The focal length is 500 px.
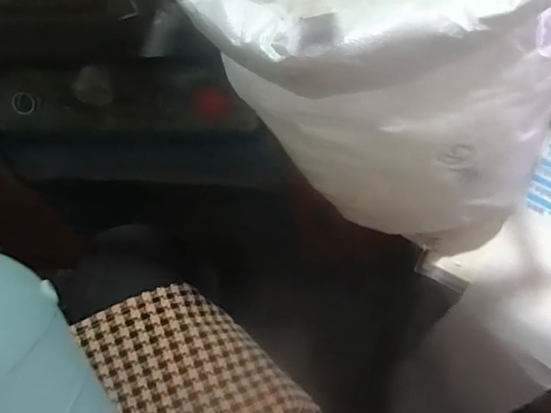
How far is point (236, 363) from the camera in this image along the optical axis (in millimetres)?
497

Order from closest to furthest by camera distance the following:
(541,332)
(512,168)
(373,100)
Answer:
1. (373,100)
2. (512,168)
3. (541,332)

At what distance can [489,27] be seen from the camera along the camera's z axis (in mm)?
360

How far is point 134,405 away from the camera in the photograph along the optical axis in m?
0.466

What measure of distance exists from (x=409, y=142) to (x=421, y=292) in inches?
25.15

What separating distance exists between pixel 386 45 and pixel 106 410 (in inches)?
12.07

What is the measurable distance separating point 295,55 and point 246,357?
0.974 feet

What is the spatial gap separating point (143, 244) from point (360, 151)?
274mm

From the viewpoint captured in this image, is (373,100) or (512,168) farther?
(512,168)

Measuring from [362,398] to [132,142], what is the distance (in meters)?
0.672

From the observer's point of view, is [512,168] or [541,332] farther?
[541,332]

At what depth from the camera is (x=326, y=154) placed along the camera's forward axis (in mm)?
470

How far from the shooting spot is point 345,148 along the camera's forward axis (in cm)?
44.9

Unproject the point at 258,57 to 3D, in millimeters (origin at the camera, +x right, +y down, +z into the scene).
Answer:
(-13, -115, 364)

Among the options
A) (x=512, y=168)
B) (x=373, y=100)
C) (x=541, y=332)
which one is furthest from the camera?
(x=541, y=332)

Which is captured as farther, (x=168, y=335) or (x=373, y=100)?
(x=168, y=335)

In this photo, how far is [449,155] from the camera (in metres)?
0.424

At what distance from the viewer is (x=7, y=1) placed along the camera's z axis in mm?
555

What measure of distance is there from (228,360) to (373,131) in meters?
0.252

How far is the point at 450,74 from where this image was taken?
0.371 metres

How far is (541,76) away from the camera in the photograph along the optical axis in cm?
40.5

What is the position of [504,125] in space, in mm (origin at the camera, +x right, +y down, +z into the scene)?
(190, -70, 412)

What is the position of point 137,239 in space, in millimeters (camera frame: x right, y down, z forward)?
(-154, 31, 567)
